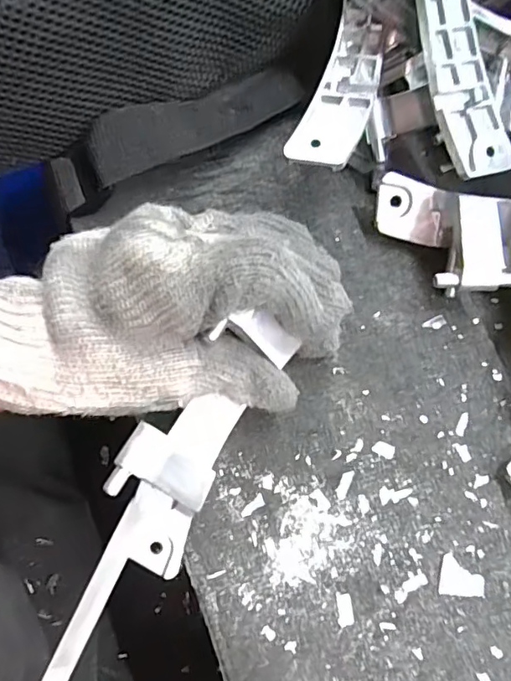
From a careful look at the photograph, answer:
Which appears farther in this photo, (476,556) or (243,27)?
(243,27)

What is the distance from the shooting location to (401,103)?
0.963 ft

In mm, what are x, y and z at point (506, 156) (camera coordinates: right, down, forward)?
(120, -86, 275)

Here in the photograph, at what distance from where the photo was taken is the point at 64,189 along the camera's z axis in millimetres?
334

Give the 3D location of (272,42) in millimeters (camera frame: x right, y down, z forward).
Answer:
(9, -158, 319)

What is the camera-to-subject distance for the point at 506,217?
0.292 meters

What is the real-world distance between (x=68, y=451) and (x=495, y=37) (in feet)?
1.161

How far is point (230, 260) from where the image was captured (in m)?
0.208

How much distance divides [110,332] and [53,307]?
0.077 feet

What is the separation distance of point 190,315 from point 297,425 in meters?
0.087

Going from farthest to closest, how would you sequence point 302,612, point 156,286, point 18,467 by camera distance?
point 18,467, point 302,612, point 156,286

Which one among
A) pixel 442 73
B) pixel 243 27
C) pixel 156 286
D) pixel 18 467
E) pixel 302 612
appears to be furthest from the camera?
pixel 18 467

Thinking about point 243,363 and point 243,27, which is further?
point 243,27

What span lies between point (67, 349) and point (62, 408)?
0.100 feet

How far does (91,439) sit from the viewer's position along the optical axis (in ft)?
1.288

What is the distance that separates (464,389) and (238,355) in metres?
0.122

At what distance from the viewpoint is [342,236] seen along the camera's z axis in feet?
0.998

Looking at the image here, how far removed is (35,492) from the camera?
0.371 meters

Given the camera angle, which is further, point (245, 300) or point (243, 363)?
point (243, 363)

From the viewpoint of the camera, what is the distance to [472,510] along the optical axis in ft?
0.824

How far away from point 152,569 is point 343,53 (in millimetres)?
265

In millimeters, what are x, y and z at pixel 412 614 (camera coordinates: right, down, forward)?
(72, 127, 233)

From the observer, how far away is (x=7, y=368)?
8.52 inches
